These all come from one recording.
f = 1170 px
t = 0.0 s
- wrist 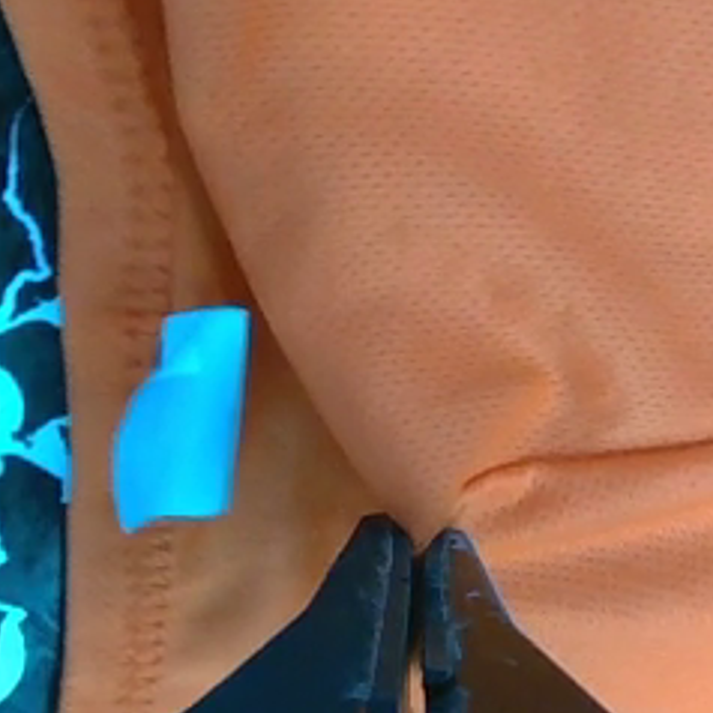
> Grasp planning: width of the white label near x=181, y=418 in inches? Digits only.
0.6
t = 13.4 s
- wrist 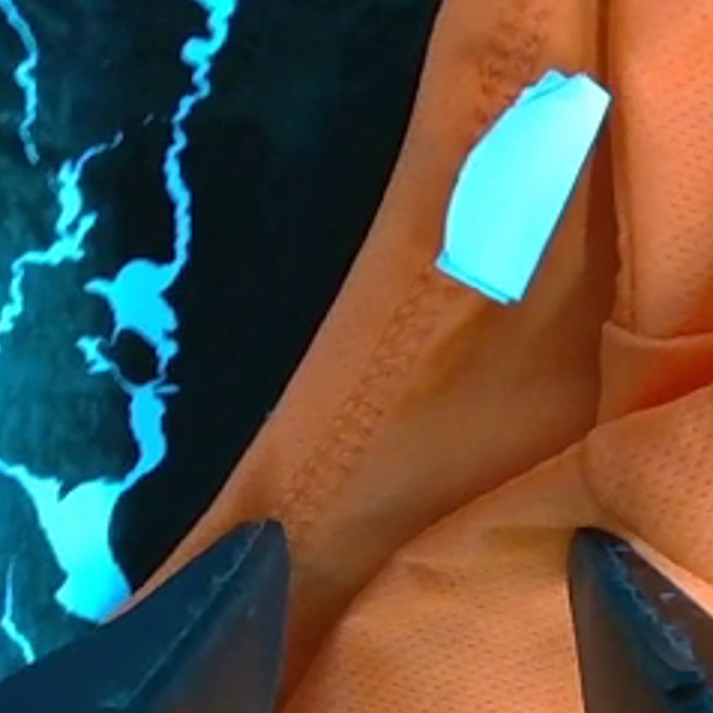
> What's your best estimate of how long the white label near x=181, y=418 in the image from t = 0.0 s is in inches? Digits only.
1.0
